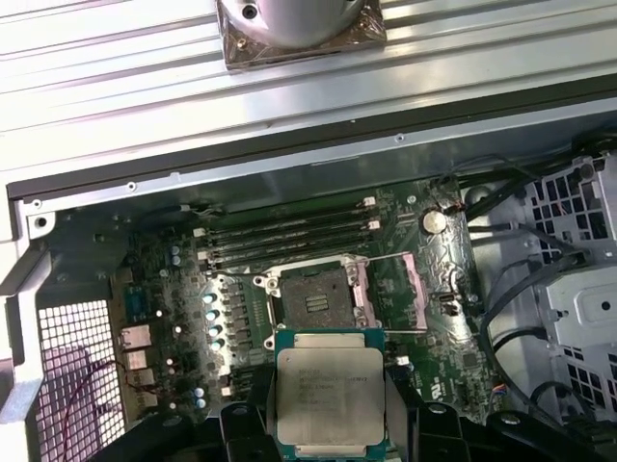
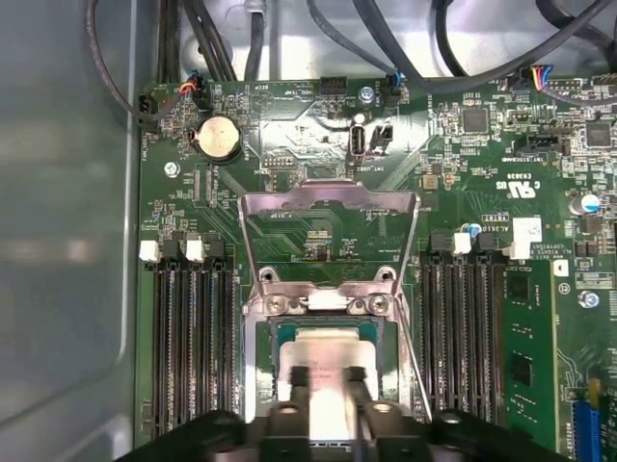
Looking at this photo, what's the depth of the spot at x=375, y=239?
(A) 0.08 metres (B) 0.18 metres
B
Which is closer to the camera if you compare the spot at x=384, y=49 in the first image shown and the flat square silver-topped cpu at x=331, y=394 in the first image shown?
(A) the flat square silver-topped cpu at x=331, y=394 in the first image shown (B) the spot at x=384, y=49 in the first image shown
A
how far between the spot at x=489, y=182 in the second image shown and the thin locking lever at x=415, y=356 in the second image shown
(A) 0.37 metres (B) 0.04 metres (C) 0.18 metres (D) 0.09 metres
D
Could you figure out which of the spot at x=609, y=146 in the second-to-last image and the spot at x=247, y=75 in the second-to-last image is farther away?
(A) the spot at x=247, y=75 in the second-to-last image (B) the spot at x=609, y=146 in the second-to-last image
A
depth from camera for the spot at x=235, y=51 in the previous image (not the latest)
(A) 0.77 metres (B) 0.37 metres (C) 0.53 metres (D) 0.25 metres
B
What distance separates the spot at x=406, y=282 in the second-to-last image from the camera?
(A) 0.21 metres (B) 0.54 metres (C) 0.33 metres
C
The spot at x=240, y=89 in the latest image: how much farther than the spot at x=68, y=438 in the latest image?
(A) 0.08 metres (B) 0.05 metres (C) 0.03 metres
B
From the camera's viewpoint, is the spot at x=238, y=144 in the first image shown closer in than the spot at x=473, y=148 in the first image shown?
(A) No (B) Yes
B
